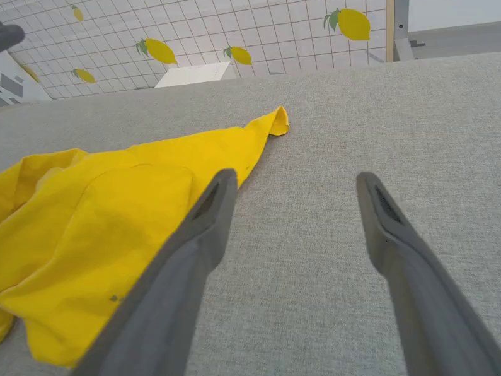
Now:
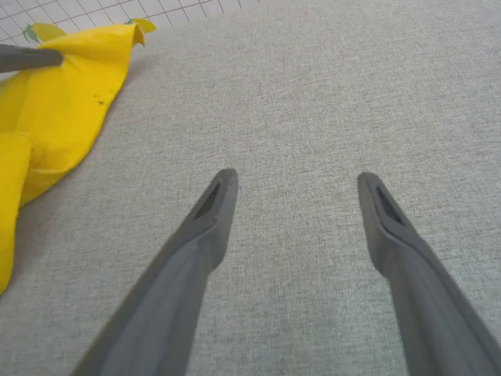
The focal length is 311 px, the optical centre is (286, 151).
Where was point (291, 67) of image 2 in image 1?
[422, 143]
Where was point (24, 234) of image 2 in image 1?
hidden
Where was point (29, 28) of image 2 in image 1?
[142, 42]
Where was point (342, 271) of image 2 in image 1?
hidden
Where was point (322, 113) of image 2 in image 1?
[458, 197]
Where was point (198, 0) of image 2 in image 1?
[294, 38]
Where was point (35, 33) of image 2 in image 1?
[146, 47]
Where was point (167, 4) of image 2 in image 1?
[265, 37]
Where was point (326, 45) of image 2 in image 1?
[455, 126]
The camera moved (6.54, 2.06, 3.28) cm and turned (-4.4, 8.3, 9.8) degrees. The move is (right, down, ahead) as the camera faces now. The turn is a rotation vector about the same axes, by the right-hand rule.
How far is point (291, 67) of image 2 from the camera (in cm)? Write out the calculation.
Match in image 1: (422, 143)
Lens distortion: small
Without the rotation = (422, 143) rotated by (4.4, -8.3, -9.8) degrees = (367, 102)
Shift in x = 367 − 291 = 76 px
Pixels from centre = 367 − 286 = 81 px
Depth = (focal length × move right − pixels from centre × move ahead) / shift = (311 × 6.54 − 81 × 3.28) / 76 = (2033.94 − 265.68) / 76 = 1768.26 / 76 = 23.3 cm
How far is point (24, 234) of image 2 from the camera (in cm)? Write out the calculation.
Match in image 1: hidden, so can't triangulate
Estimated depth ≈ 18.5 cm
